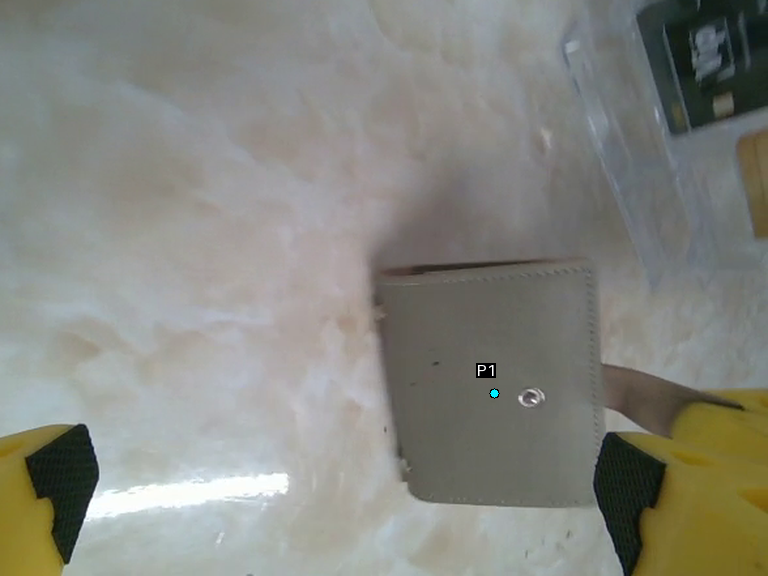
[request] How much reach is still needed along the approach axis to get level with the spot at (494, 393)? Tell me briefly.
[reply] Approximately 0.087 meters.
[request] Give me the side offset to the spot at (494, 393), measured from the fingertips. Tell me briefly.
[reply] 0.057 meters right, roughly.
